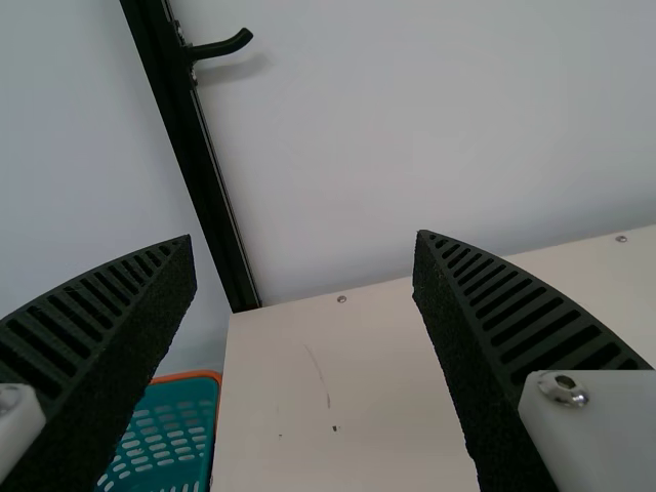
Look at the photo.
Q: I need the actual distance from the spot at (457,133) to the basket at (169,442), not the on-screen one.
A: A straight line from the spot at (457,133) to the basket at (169,442) would be 24.5 inches long.
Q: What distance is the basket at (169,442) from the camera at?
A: From where the picture was taken, the basket at (169,442) is about 23.8 inches away.
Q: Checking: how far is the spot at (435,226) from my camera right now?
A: The range from the camera to the spot at (435,226) is 24.3 inches.
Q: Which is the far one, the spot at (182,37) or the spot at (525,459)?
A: Between the spot at (182,37) and the spot at (525,459), the object deeper in the scene is the spot at (182,37).
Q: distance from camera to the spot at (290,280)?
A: Measured from the camera, the spot at (290,280) is 25.0 inches away.
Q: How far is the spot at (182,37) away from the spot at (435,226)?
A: As the crow flies, the spot at (182,37) to the spot at (435,226) is 16.7 inches.
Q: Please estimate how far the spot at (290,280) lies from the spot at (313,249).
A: The direct distance between the spot at (290,280) and the spot at (313,249) works out to 2.6 inches.
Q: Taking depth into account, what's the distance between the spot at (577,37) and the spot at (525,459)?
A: The vector from the spot at (577,37) to the spot at (525,459) has a length of 23.7 inches.
